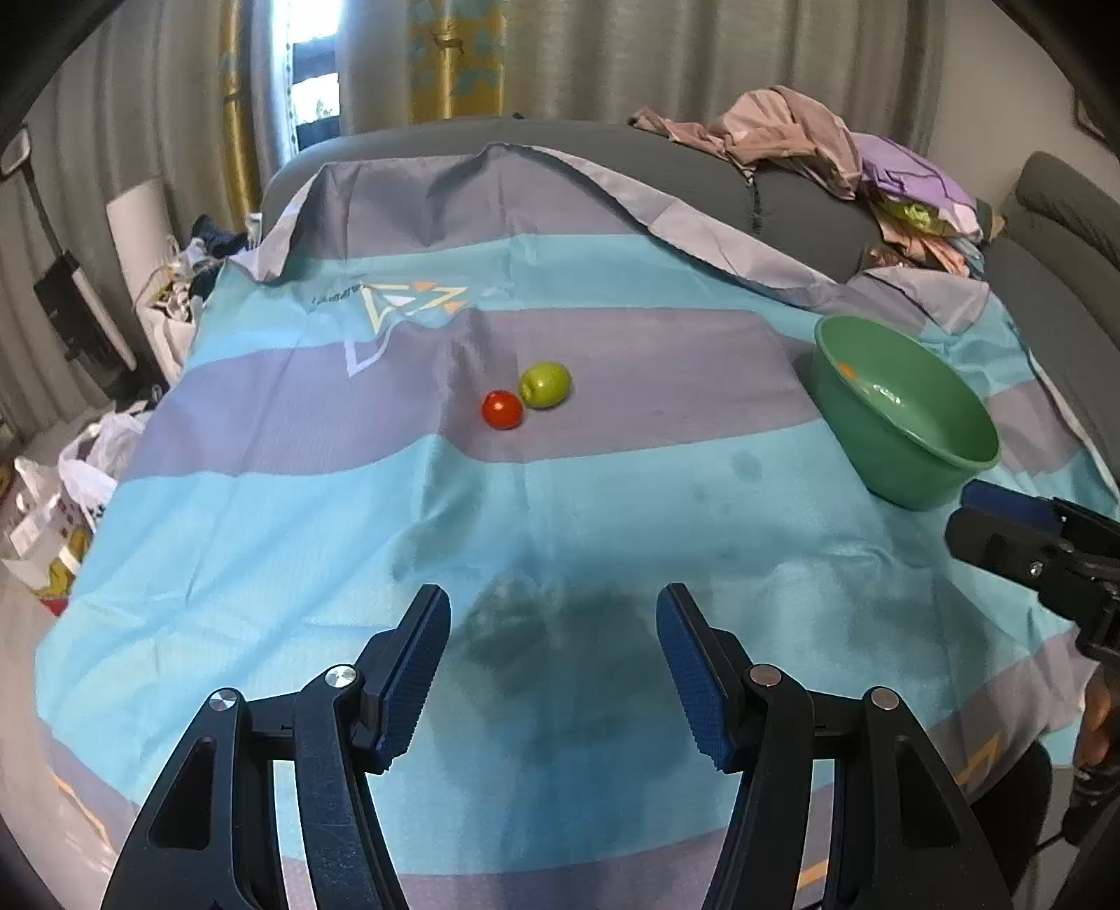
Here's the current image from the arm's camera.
To move the green bowl located at (919, 406) to the centre of the picture, should it be slid left or right?
Answer: left
In standard image coordinates, is the x value of the cloth located at (744, 134) less than half the image width?
Answer: no
